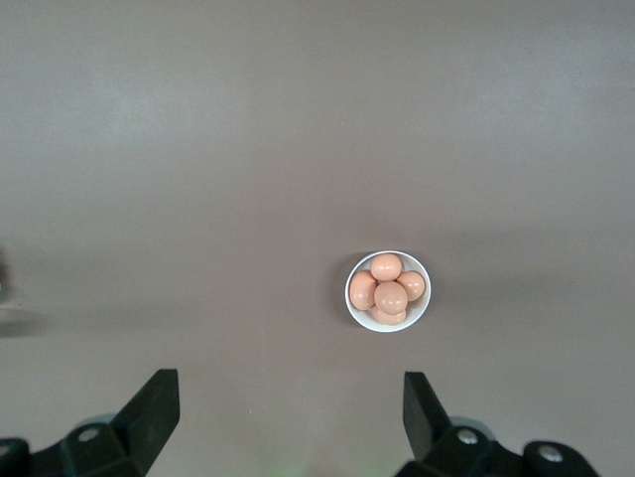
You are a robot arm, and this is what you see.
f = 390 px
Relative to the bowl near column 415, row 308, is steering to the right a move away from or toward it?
toward
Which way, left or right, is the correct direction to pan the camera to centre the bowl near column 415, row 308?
right
